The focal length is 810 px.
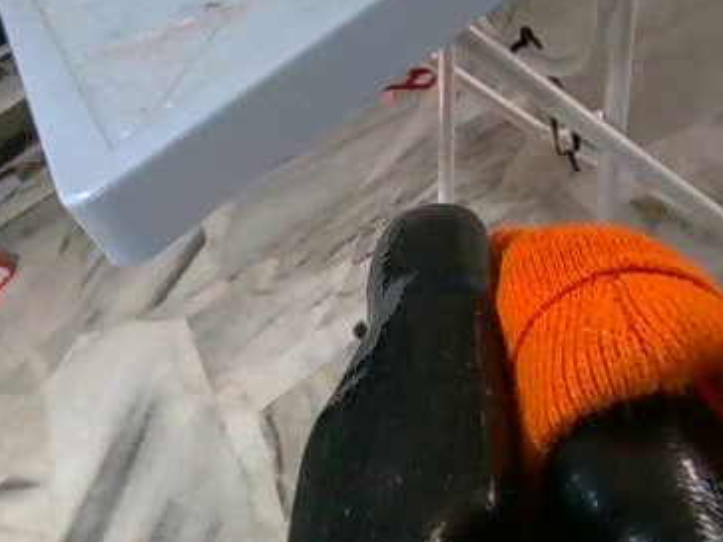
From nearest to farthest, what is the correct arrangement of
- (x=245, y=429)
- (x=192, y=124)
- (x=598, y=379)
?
(x=598, y=379) < (x=192, y=124) < (x=245, y=429)

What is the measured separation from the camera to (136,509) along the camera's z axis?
1255mm

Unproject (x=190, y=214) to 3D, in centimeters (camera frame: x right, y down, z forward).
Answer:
(-8.3, -2.8, 40.4)

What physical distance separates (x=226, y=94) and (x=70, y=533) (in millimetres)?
1075

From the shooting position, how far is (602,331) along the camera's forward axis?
0.061 metres

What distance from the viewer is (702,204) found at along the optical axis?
0.829 metres

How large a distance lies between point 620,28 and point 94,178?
53.9 centimetres

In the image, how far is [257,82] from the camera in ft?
1.272

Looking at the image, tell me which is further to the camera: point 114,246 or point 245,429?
point 245,429

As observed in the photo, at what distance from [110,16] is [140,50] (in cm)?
9.5

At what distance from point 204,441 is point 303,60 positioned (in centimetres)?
97.6

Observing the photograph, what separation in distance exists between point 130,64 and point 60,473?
1.073 m

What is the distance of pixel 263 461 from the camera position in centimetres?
119.1

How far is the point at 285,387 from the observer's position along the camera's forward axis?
1.271m

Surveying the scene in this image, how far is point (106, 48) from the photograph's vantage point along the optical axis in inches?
20.56

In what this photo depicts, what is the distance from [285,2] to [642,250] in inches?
15.81

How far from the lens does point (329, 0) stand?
16.28 inches

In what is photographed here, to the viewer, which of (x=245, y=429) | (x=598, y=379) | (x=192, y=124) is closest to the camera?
(x=598, y=379)

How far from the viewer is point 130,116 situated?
425 mm

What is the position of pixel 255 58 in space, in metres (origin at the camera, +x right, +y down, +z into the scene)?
(-0.053, -0.106, 0.405)

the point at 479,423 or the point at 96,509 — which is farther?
the point at 96,509

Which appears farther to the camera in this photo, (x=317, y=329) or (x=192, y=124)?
(x=317, y=329)

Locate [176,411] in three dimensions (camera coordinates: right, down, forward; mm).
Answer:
(-292, 221, 1352)
